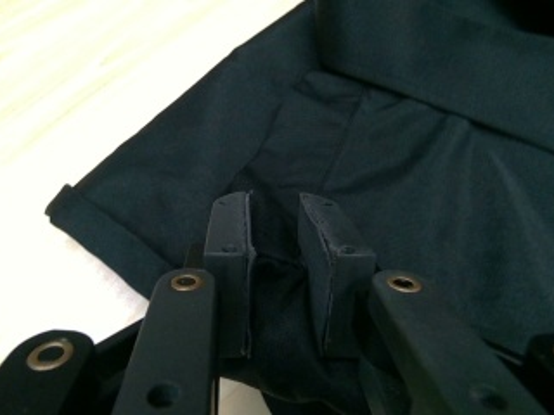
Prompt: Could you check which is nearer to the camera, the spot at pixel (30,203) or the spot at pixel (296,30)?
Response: the spot at pixel (30,203)

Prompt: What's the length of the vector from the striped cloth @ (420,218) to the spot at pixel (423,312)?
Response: not in the image

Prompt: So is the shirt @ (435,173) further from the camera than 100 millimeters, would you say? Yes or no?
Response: yes

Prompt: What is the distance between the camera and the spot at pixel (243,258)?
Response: 80 millimeters

